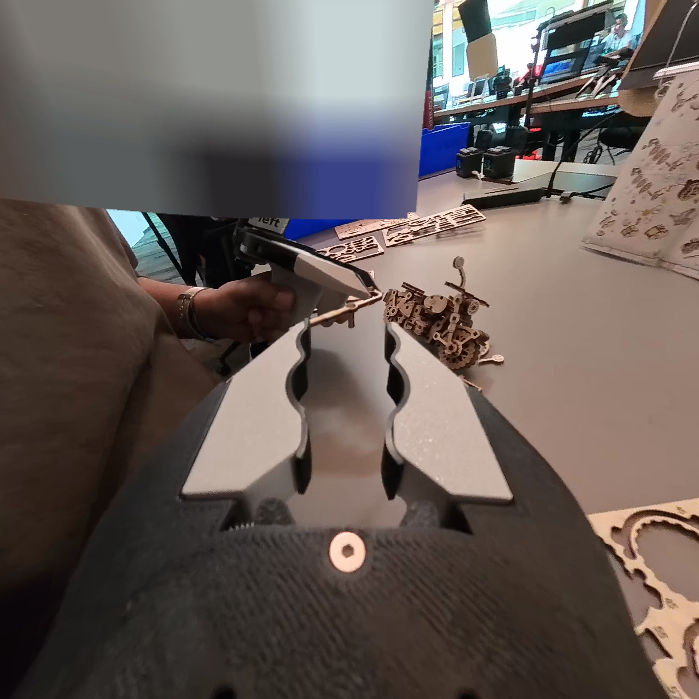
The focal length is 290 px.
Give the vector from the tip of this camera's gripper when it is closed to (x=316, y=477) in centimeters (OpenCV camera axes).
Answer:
(-2.3, 10.3, 5.1)

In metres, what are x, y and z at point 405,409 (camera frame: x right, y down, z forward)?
(0.016, 0.017, 0.084)

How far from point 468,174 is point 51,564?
954mm

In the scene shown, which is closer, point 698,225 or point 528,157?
point 698,225

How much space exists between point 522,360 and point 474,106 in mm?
2820

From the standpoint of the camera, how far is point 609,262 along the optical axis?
333 mm

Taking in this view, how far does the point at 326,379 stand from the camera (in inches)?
10.97

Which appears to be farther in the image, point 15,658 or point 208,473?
point 15,658

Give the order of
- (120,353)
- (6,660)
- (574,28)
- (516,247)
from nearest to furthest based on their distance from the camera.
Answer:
(6,660), (120,353), (516,247), (574,28)

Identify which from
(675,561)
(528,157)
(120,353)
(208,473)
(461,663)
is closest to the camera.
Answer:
(461,663)

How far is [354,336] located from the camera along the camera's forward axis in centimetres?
32.5

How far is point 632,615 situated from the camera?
4.91 inches

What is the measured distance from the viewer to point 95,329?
18.7 centimetres

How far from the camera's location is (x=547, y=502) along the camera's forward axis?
6.1 centimetres

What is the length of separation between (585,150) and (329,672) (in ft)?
10.713

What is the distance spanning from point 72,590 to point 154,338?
26.6 cm

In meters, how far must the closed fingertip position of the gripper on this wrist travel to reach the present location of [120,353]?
0.163

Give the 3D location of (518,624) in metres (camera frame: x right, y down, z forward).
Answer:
(0.024, 0.040, 0.042)

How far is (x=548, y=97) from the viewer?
1.913 meters

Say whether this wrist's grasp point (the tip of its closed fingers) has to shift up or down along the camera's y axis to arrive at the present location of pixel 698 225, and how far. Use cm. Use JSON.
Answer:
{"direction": "up", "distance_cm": 10.5}

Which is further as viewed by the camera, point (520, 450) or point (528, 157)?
point (528, 157)

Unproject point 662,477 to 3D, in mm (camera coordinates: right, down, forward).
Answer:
(172, 70, 161)

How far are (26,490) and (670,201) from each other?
0.531 metres

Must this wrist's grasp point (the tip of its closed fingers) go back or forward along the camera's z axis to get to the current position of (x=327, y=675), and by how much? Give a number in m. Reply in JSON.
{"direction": "back", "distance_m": 0.115}

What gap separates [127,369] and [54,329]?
0.153 feet

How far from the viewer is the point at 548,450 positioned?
0.607 feet

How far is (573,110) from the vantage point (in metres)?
1.723
